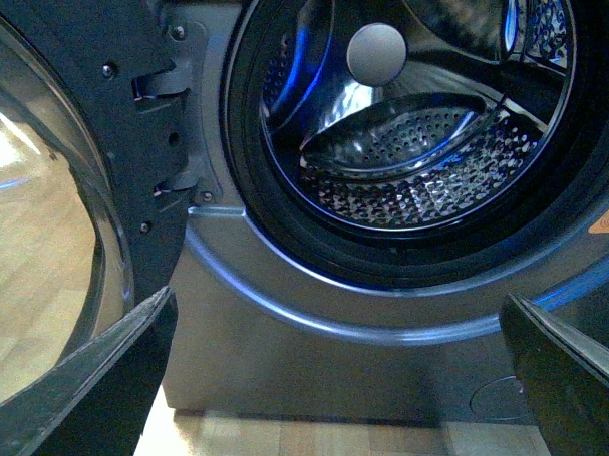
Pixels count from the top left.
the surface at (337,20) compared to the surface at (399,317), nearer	the surface at (399,317)
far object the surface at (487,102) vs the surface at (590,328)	the surface at (487,102)
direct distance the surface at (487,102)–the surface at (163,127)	0.643 m
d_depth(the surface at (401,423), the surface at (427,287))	0.156 m
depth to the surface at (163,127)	0.317 m
